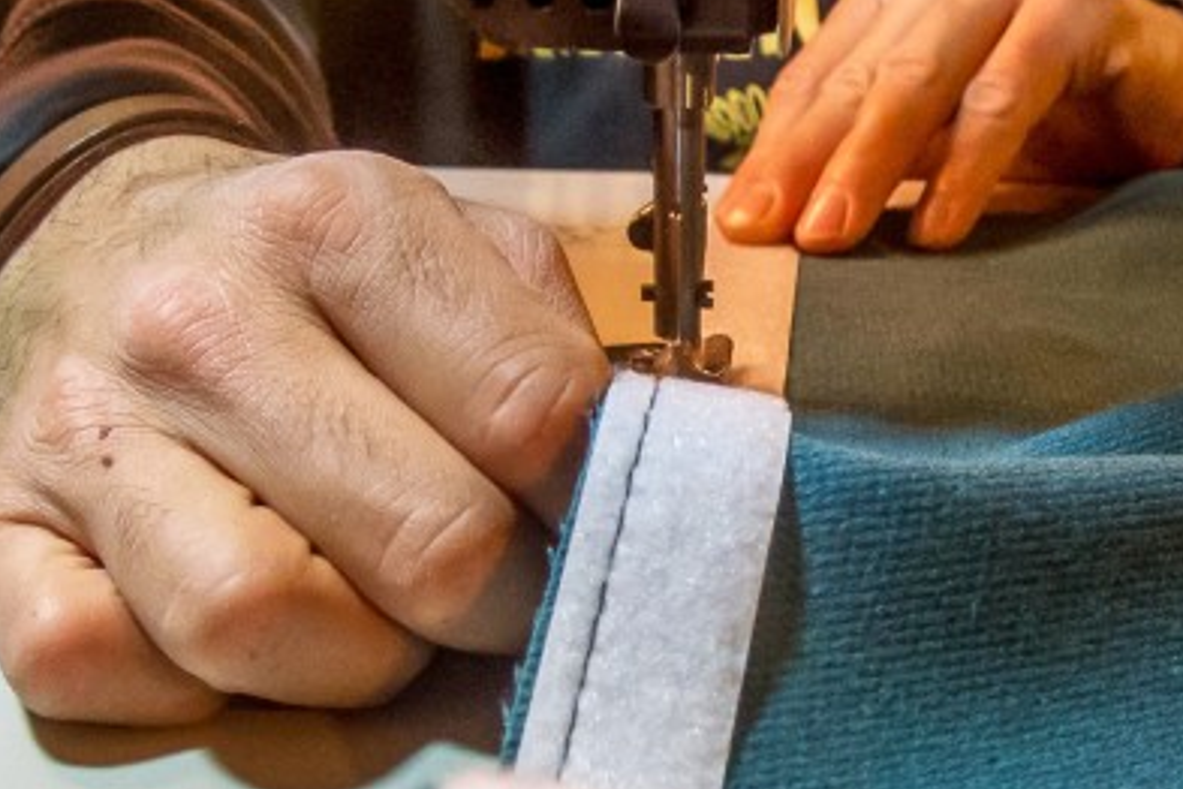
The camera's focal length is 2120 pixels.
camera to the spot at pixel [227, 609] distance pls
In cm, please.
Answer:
44.4 centimeters
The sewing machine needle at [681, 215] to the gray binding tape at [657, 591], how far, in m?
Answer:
0.173 meters
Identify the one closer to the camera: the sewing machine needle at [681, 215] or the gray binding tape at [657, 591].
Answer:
the gray binding tape
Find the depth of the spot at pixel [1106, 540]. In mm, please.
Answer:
408 millimeters
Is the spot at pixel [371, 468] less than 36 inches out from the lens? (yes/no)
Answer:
yes
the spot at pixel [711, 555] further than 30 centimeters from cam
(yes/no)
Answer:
yes
